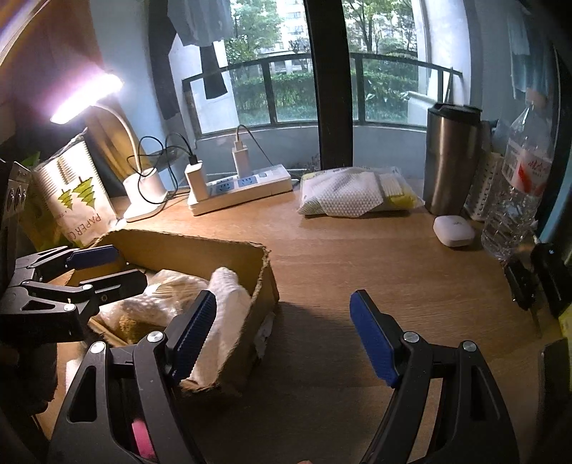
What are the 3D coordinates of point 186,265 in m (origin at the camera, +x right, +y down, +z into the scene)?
(-0.110, 0.037, 0.235)

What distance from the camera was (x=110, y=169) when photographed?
0.422 m

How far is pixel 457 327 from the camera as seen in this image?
0.499ft

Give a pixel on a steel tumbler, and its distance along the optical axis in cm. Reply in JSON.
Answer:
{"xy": [450, 157], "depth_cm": 22.2}

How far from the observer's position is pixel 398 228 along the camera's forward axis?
0.904ft

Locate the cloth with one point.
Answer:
(222,314)

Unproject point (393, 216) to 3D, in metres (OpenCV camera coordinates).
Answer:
(0.164, -0.025, 0.296)

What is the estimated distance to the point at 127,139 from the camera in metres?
0.371

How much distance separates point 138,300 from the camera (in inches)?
6.44

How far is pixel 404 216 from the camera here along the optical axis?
29.3cm

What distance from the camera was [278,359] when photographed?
173 mm

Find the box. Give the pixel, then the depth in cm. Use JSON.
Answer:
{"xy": [265, 282], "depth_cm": 17.2}

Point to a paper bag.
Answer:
[72, 200]

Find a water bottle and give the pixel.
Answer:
(518, 186)

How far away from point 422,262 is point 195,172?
35.4 centimetres

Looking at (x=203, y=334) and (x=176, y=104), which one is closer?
(x=203, y=334)

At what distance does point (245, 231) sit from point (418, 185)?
1.000 ft

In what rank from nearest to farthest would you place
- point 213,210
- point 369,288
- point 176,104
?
point 369,288 → point 213,210 → point 176,104

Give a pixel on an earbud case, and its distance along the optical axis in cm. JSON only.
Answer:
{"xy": [452, 230], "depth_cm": 22.6}

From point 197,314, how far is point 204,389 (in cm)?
5.3

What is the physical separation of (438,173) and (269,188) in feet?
0.921

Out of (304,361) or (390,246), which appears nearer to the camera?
(304,361)

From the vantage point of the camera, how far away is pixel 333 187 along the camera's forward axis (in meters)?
0.316
